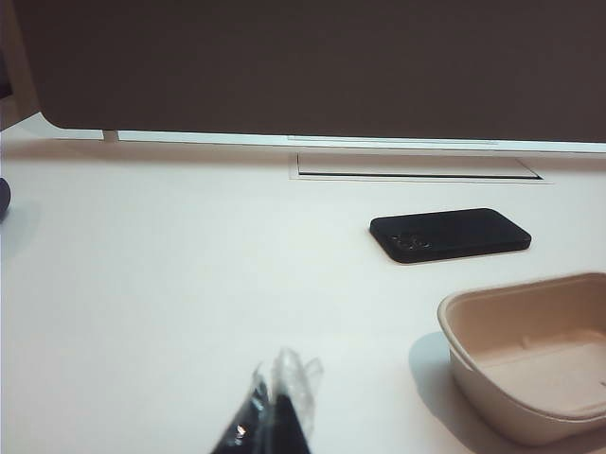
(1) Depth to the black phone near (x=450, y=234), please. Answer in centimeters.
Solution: 47.0 cm
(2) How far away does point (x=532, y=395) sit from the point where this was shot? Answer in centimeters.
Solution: 29.2 cm
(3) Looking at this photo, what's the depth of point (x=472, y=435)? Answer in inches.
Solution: 10.5 in
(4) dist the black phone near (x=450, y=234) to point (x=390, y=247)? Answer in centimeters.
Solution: 7.6 cm
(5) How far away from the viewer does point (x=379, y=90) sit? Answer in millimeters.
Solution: 690 mm
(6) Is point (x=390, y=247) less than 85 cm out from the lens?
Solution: yes
